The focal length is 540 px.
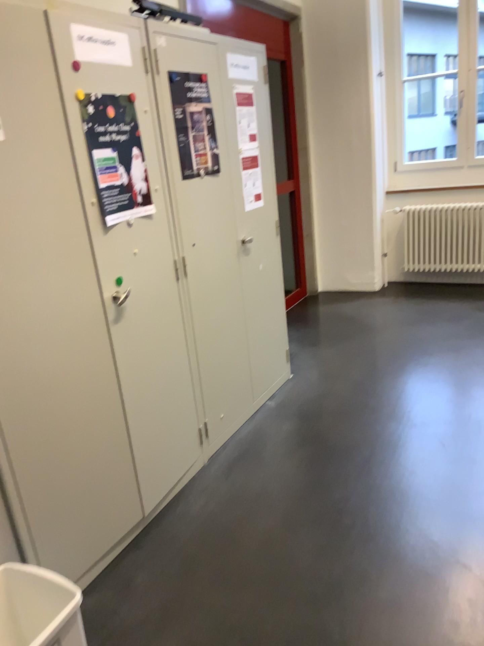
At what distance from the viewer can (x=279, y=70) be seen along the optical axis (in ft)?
14.9

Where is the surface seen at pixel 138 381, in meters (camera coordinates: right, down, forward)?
(-0.39, 0.25, 2.06)

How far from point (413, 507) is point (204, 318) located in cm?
119

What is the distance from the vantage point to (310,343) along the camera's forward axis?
392 cm

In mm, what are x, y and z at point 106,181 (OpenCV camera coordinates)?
(-464, -461, 1841)

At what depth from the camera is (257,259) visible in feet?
9.55

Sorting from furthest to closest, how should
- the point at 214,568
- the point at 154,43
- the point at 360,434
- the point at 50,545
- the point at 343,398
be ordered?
the point at 343,398
the point at 360,434
the point at 154,43
the point at 214,568
the point at 50,545

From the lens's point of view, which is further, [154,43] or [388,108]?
[388,108]

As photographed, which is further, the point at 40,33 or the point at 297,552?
the point at 297,552

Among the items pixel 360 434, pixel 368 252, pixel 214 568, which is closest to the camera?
pixel 214 568

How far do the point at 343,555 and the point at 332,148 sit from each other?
12.3 feet

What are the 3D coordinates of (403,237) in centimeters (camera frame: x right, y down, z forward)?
(147, -71, 485)

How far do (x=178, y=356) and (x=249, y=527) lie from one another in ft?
2.47

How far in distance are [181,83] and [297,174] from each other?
8.72 ft

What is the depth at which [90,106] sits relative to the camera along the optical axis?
176 centimetres

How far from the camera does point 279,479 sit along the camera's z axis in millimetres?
2359

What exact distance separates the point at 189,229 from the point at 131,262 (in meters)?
0.44

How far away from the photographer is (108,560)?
78.1 inches

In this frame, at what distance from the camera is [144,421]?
211 centimetres

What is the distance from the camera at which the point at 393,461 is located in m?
2.40

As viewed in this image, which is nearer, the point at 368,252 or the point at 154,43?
the point at 154,43

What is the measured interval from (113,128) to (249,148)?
104cm

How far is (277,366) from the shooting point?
128 inches
